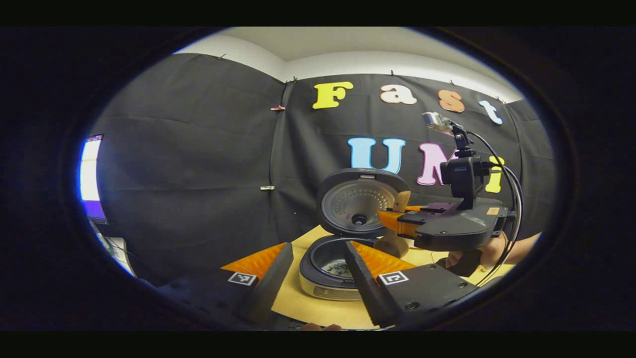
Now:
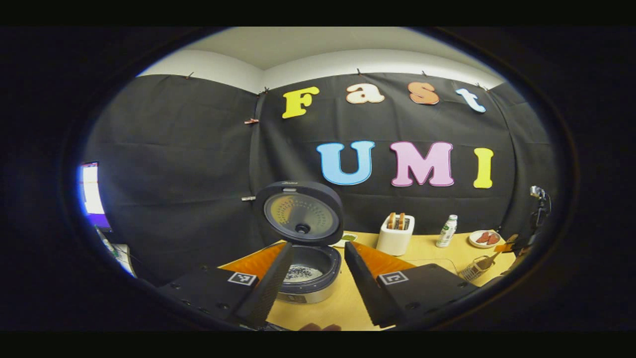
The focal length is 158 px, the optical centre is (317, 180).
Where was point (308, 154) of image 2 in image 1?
[337, 146]
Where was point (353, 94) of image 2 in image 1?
[386, 93]
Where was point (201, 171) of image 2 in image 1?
[221, 155]
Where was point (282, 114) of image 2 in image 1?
[312, 104]
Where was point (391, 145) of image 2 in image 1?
[420, 145]
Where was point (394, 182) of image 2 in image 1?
[420, 180]
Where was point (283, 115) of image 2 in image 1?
[313, 105]
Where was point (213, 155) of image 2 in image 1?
[235, 139]
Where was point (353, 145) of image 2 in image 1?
[384, 142]
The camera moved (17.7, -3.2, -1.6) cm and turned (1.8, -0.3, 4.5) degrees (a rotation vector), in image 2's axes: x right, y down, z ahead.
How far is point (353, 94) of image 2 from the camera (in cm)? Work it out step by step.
In image 1: (386, 93)
Lens distortion: too large to triangulate
Depth by eye: about 83.7 cm
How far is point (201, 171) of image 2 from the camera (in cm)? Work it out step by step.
In image 1: (221, 155)
Lens distortion: too large to triangulate
Depth by eye: about 83.2 cm
